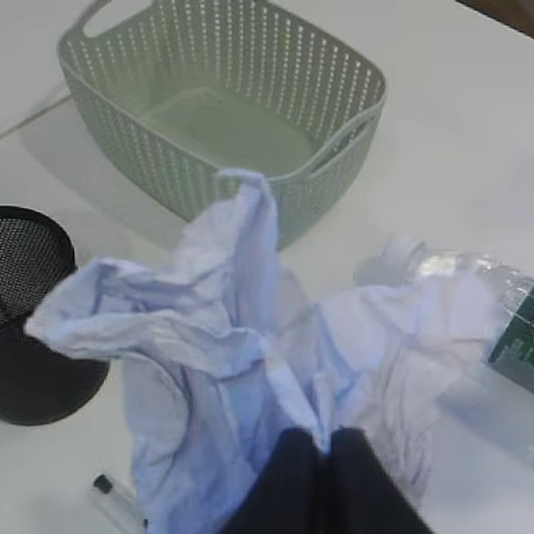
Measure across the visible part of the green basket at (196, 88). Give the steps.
Actual span ≈ 22.5 cm
Edge pixels: (74, 24), (351, 179)
Span in pixels = √((351 - 74)² + (179 - 24)²) = 317 px
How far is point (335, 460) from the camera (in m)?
0.104
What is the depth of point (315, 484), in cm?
10.2
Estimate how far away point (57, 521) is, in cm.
36.6
